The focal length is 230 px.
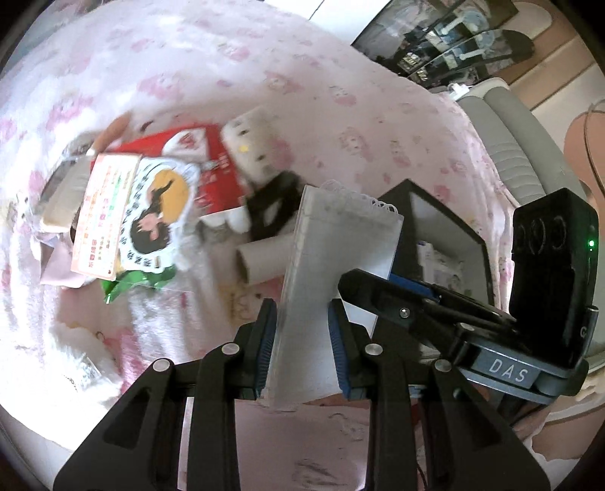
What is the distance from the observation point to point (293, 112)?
361 millimetres

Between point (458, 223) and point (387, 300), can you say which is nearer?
point (387, 300)

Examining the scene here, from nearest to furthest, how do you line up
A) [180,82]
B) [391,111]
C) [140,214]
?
1. [140,214]
2. [180,82]
3. [391,111]

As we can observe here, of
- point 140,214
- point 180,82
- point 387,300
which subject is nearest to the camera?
point 387,300

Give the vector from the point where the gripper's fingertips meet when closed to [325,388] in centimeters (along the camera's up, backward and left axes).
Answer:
(-6.6, -1.5, -1.9)

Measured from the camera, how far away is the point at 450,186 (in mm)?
550

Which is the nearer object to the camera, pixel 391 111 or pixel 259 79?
pixel 259 79

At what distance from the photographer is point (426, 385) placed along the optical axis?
0.063 meters

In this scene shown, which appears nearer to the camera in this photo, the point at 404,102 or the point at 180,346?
the point at 180,346

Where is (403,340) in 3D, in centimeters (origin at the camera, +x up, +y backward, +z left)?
(-10.0, -22.3, -11.2)

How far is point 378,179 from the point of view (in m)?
0.406

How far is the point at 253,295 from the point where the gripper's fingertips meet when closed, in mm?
131

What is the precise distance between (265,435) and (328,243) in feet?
0.712

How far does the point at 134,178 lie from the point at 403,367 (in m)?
0.228

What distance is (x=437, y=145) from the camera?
0.627m

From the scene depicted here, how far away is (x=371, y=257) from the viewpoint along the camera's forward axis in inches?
5.68

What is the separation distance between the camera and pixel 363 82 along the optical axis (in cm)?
59.5

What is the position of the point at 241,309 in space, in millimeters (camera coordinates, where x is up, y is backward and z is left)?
(-66, -239, 62)

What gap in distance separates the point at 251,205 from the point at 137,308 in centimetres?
16.1

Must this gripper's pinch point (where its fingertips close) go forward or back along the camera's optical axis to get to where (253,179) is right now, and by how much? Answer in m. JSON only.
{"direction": "forward", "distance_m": 0.088}

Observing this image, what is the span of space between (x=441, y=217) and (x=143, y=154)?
0.433 m

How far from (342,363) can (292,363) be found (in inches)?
2.44

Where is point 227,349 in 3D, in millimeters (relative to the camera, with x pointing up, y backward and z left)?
(-38, -78, 27)

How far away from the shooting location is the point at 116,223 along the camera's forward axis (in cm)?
15.4

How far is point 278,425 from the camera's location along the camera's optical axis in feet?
0.652

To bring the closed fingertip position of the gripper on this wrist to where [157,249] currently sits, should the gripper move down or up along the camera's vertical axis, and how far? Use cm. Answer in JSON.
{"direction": "up", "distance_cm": 3.4}

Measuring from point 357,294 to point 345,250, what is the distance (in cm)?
2.6
